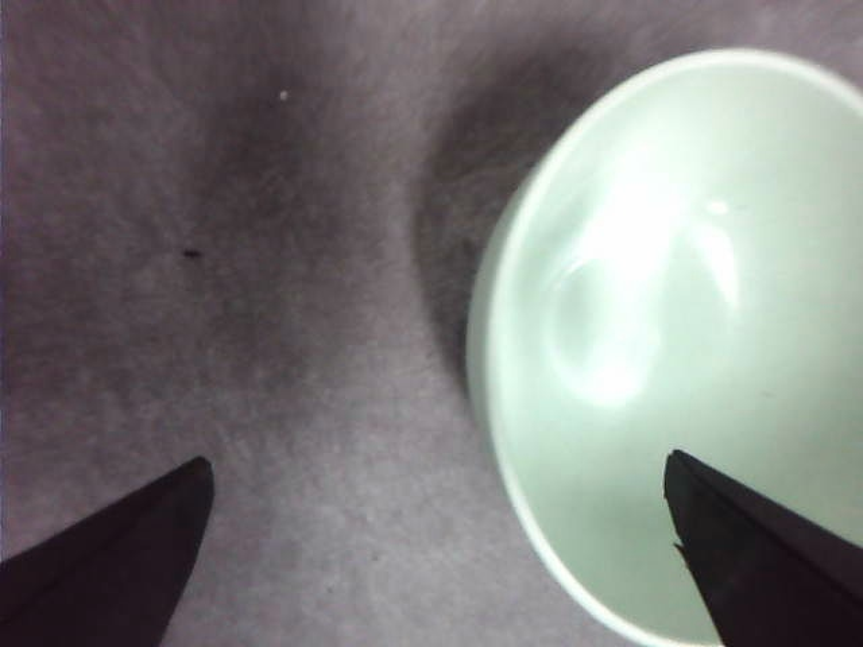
end-effector offset to the green bowl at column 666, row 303 - Right 67 millimeters, up 11 millimeters, forward 72 millimeters
